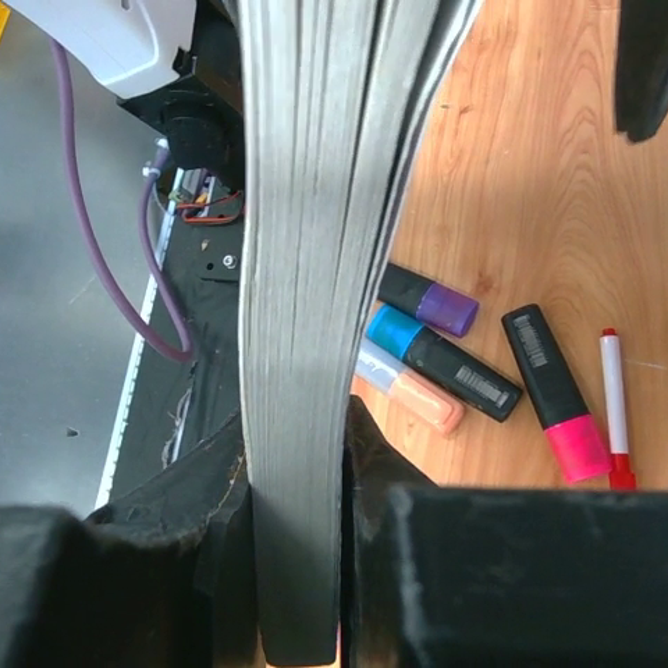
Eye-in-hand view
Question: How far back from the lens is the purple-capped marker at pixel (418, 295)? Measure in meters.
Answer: 0.385m

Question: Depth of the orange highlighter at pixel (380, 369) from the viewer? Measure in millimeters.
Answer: 384mm

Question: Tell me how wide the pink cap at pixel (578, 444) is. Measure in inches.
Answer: 1.0in

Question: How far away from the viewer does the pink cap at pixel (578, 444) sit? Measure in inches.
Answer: 12.9in

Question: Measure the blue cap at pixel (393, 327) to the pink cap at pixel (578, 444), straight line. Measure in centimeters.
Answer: 13.0cm

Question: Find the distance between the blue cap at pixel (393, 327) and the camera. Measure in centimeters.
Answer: 38.7cm

